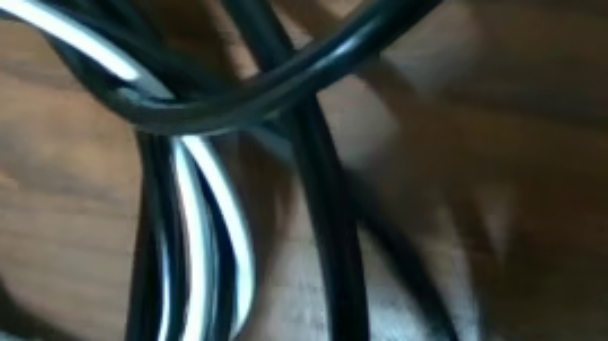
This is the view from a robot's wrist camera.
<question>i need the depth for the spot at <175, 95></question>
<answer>Seen from the camera, the spot at <175, 95> lies at a depth of 10.8 centimetres.</answer>
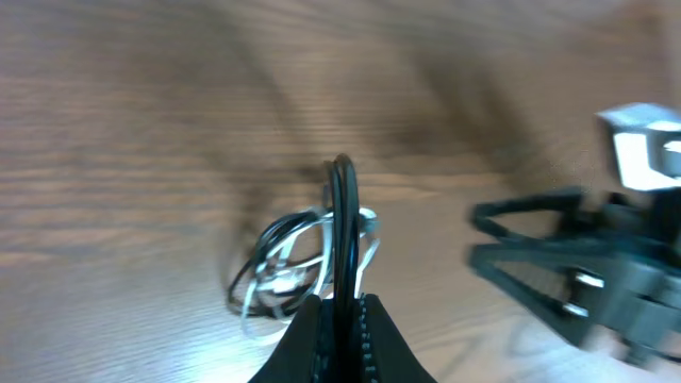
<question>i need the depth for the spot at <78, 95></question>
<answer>Seen from the camera, the spot at <78, 95> lies at a depth of 27.9 centimetres.</answer>
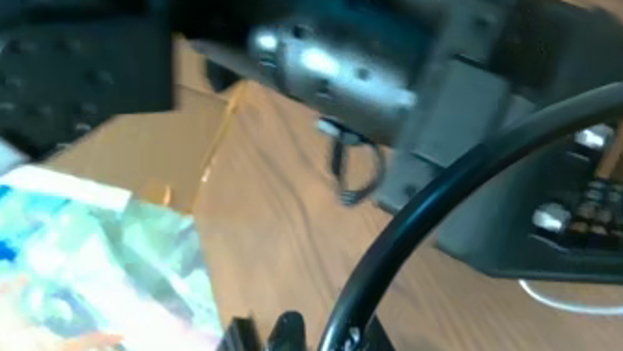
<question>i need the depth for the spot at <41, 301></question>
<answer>Seen from the camera, the spot at <41, 301> lies at a depth of 106.5 centimetres.</answer>
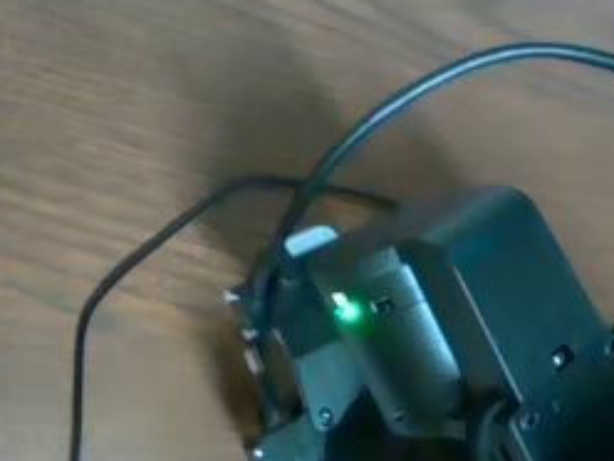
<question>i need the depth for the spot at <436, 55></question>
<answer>Seen from the camera, the spot at <436, 55> lies at a depth of 54.0 centimetres.</answer>
